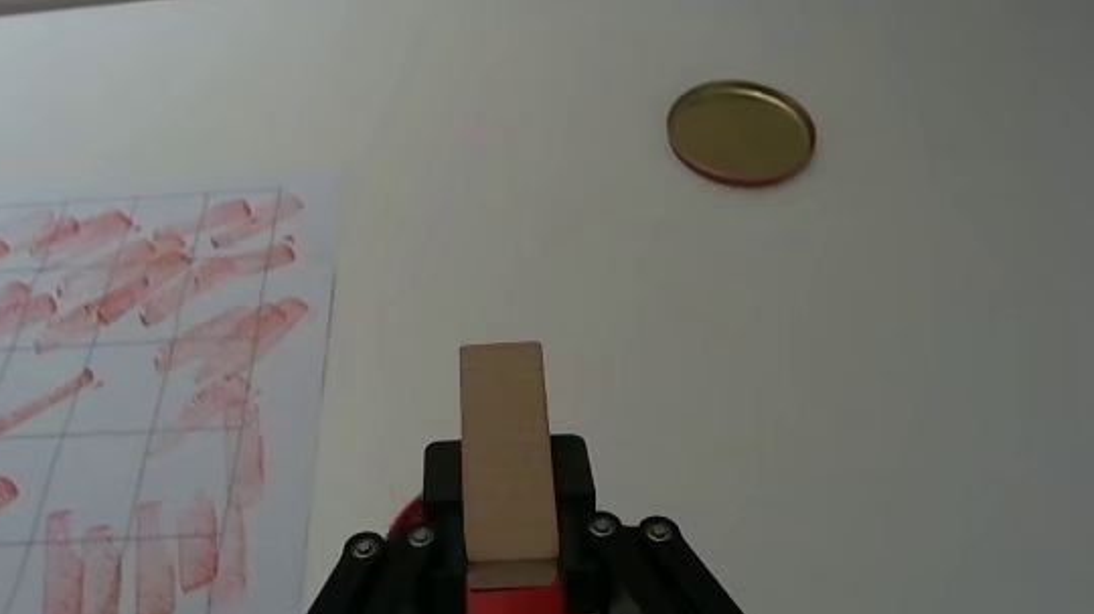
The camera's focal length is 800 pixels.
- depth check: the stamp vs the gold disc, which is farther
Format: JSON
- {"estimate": "gold disc"}
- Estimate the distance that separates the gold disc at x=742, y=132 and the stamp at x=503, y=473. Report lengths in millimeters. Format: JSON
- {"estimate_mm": 263}
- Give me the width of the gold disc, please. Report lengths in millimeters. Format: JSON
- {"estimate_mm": 67}
